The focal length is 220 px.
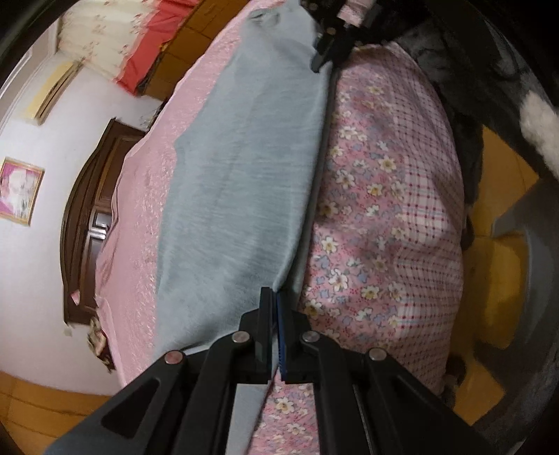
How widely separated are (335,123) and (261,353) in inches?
6.33

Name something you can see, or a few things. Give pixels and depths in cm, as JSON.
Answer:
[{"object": "bed", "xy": [394, 210], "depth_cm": 11.8}]

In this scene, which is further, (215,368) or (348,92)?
(348,92)

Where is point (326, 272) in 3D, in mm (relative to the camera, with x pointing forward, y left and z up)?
(126, -34, -20)

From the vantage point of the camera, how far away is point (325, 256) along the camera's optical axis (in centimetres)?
12.8

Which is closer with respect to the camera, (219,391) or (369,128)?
(219,391)

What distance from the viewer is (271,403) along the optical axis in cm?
12.2

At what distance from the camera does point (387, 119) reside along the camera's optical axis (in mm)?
126

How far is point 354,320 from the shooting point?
0.362 feet

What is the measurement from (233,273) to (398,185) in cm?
13.1

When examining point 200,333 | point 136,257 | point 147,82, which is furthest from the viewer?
point 147,82

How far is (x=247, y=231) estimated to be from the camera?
160mm

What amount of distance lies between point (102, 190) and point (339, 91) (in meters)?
2.36

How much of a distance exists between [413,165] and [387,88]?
0.254ft

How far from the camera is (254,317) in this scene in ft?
0.32

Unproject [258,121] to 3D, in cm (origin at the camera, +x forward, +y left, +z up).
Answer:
(18.6, 1.1, 11.3)

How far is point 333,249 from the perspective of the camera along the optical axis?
0.12 m

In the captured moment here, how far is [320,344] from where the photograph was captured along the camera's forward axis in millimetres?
73
